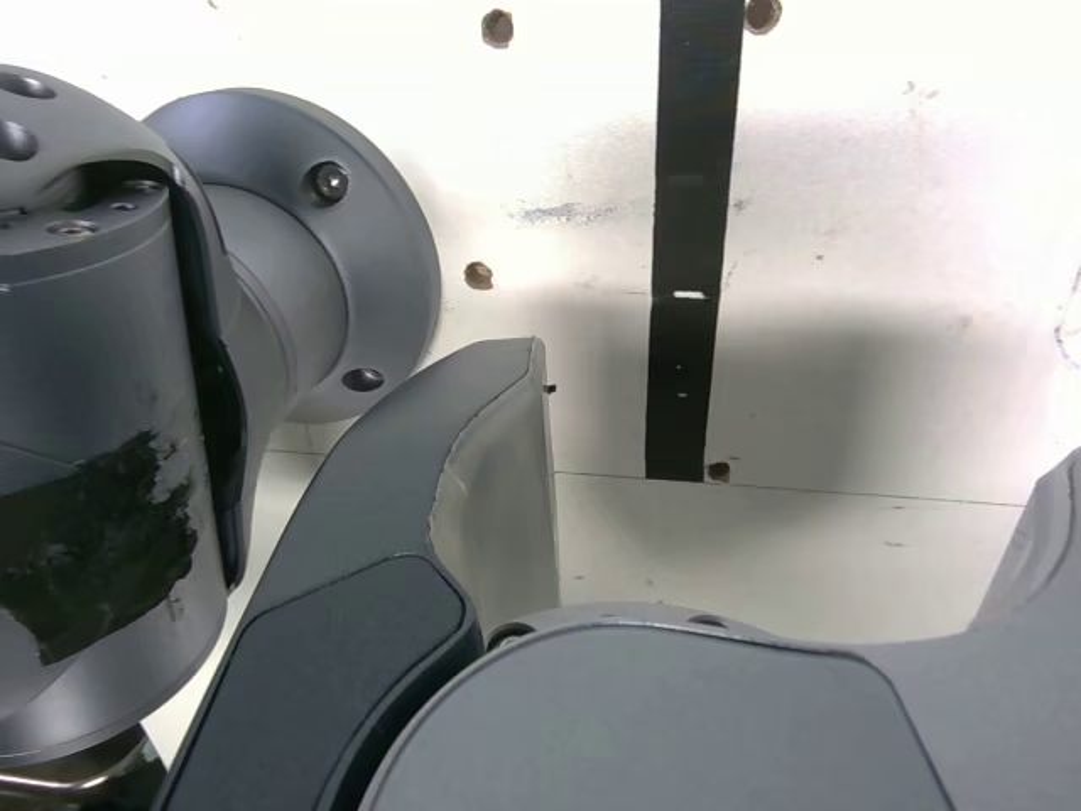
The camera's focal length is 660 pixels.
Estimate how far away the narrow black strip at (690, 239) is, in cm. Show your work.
Real size ≈ 2.0 cm
Edge pixels: (653, 237), (724, 241)
Size in pixels = √((724 − 653)² + (241 − 237)²) = 71 px
Depth = focal length × real size / size in pixels = 660 × 2.0 / 71 = 18.6 cm
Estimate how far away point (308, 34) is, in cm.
17.2
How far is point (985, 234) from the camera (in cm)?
17.1
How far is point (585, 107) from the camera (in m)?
0.171
